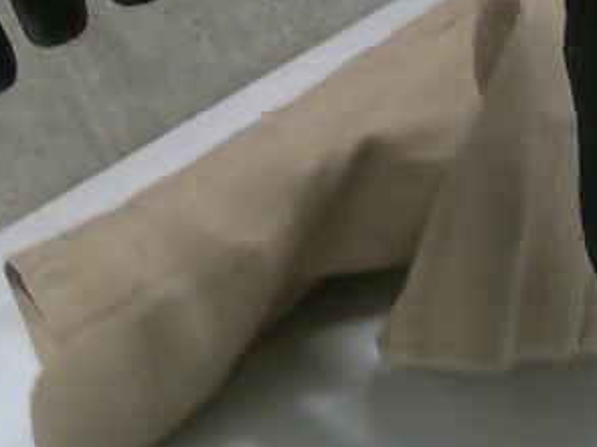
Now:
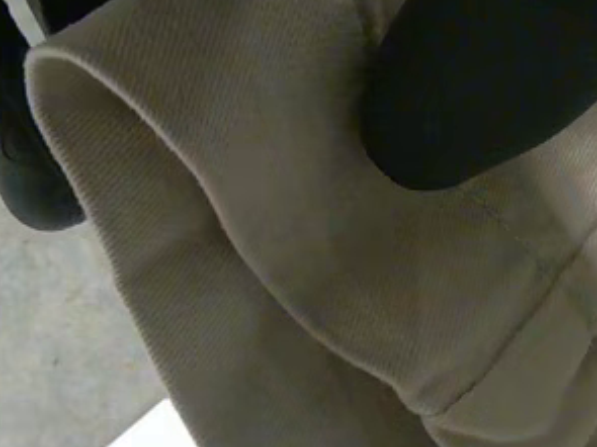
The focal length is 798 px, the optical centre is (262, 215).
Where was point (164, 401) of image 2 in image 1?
out of view
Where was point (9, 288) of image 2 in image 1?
out of view
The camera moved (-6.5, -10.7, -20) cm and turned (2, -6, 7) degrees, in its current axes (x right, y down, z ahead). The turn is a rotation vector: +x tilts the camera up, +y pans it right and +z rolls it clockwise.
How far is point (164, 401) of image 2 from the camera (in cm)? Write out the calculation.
Match in image 1: out of view, so can't triangulate
Estimated depth ≈ 80.6 cm
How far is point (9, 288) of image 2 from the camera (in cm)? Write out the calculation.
Match in image 1: out of view, so can't triangulate
Estimated depth ≈ 75.8 cm
